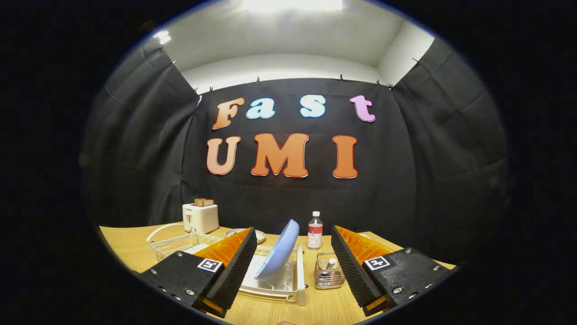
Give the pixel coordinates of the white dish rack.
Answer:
(288, 284)

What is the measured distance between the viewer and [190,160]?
944 mm

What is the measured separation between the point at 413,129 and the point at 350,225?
0.89m

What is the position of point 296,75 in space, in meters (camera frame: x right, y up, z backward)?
(0.036, 0.985, -1.113)

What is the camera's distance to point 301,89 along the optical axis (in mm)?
1000

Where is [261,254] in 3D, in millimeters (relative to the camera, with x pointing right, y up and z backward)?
(-110, -347, -427)

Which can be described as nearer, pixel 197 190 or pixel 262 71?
pixel 197 190

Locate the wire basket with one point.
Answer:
(328, 272)

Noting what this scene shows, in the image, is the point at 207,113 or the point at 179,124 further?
the point at 207,113

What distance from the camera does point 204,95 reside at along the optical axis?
43.21 inches

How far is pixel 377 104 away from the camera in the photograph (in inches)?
36.26

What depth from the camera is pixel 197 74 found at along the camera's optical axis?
4.175 ft

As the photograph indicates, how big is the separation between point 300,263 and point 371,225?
725 millimetres

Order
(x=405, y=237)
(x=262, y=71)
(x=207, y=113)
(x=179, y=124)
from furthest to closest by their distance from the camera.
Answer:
1. (x=262, y=71)
2. (x=207, y=113)
3. (x=179, y=124)
4. (x=405, y=237)

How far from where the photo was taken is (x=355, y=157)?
85.2cm

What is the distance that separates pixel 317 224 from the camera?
20.74 inches

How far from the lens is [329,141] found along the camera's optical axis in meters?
0.89

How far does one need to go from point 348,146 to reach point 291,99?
0.57 meters

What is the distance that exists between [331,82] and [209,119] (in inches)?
42.09
